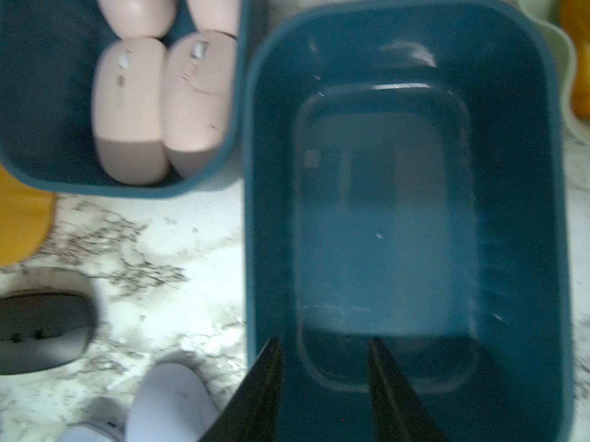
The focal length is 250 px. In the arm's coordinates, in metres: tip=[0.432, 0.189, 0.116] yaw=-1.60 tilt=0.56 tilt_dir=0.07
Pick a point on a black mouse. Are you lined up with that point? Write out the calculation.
Black mouse: at (38, 326)
Spot straight below the gripper: (336, 298)
Error right in the image ≈ -0.222 m
Error up in the image ≈ -0.019 m
Image right, in the arm's axes = (cos(yaw), sin(yaw)) = (cos(-1.60), sin(-1.60)) = (-0.029, -1.000)
Image up, in the arm's axes = (-sin(yaw), cos(yaw)) = (1.000, -0.029)
Move = error right × image right + error up × image up = -0.222 × (-0.029, -1.000) + (-0.019) × (1.000, -0.029) = (-0.013, 0.223) m
New position = tip + move = (0.432, 0.189) + (-0.013, 0.223) = (0.419, 0.412) m
Distance to move = √((-0.013)² + 0.223²) = 0.223 m
Lined up (within 0.02 m)? 0.223 ≥ 0.02, so no
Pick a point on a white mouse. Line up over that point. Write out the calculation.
White mouse: at (127, 129)
Spot straight below the gripper: (336, 298)
Error right in the image ≈ -0.154 m
Error up in the image ≈ 0.117 m
Image right, in the arm's axes = (cos(yaw), sin(yaw)) = (cos(-1.60), sin(-1.60)) = (-0.029, -1.000)
Image up, in the arm's axes = (-sin(yaw), cos(yaw)) = (1.000, -0.029)
Move = error right × image right + error up × image up = -0.154 × (-0.029, -1.000) + 0.117 × (1.000, -0.029) = (0.121, 0.151) m
New position = tip + move = (0.432, 0.189) + (0.121, 0.151) = (0.553, 0.340) m
Distance to move = √(0.121² + 0.151²) = 0.193 m
Lined up before the move (within 0.02 m)? 0.193 ≥ 0.02, so no
